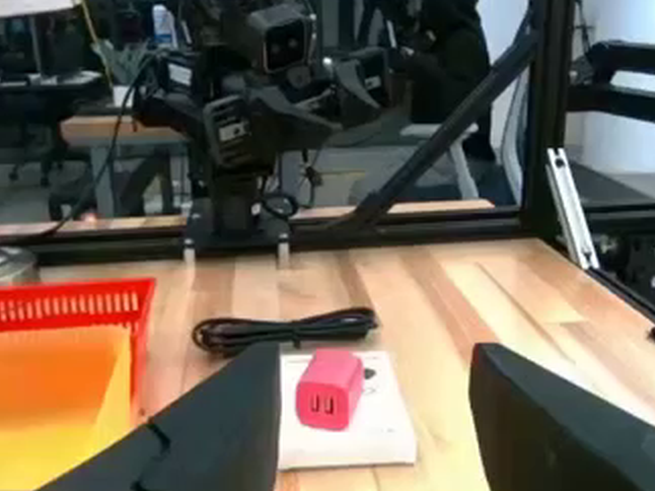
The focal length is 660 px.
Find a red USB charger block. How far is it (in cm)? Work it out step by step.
Pixel: (331, 378)
Endpoints: (329, 349), (329, 429)
Apparent size = 429 - 349 = 80 px
Physical size ≈ 4.9 cm
Depth = focal length × physical size / apparent size = 660 × 4.9 / 80 = 40.4 cm
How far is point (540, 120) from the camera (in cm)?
73.7
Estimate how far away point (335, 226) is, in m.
0.77
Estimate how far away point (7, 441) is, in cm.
42.5
